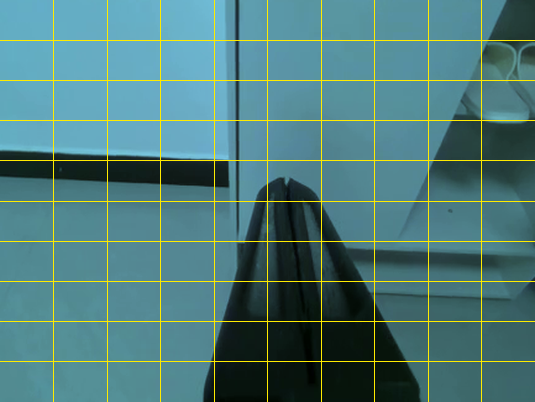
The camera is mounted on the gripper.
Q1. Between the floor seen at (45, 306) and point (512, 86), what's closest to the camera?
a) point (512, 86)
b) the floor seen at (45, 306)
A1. a) point (512, 86)

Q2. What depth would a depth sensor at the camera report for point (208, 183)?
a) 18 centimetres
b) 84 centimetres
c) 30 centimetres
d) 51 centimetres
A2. b) 84 centimetres

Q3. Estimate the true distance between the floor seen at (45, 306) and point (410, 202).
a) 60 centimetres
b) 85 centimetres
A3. a) 60 centimetres

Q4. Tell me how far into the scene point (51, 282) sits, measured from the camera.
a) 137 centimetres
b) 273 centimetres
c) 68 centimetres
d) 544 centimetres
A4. c) 68 centimetres

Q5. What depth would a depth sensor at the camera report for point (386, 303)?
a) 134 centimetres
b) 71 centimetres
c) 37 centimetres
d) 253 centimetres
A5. b) 71 centimetres

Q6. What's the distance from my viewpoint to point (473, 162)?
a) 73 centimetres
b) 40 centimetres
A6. a) 73 centimetres

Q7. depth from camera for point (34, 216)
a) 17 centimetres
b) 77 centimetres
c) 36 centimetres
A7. b) 77 centimetres

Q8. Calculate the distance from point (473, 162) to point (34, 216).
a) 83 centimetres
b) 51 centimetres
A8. a) 83 centimetres

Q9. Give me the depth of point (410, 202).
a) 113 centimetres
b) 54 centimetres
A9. b) 54 centimetres

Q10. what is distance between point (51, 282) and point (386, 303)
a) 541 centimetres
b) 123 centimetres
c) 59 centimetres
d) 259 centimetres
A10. c) 59 centimetres

